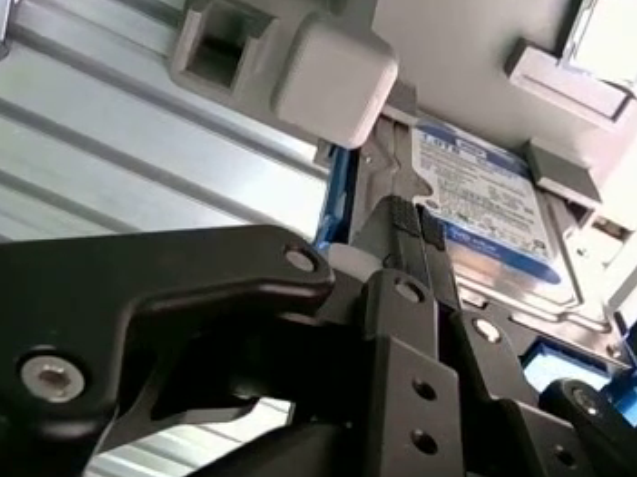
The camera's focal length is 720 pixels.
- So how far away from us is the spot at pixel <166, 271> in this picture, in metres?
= 0.097
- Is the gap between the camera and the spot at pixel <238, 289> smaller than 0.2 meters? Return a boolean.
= True
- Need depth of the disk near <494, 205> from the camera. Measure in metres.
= 0.278
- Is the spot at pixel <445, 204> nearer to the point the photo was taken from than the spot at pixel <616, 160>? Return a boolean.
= True
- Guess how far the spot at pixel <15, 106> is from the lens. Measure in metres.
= 0.370
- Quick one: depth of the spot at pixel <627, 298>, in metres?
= 0.387
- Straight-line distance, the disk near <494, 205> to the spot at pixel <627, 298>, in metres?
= 0.157
